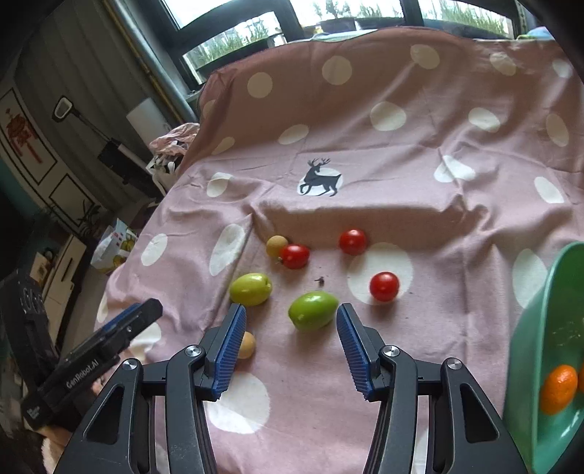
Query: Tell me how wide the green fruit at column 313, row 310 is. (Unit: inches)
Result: 1.7 inches
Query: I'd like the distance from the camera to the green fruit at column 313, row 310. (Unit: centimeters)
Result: 18.7 centimeters
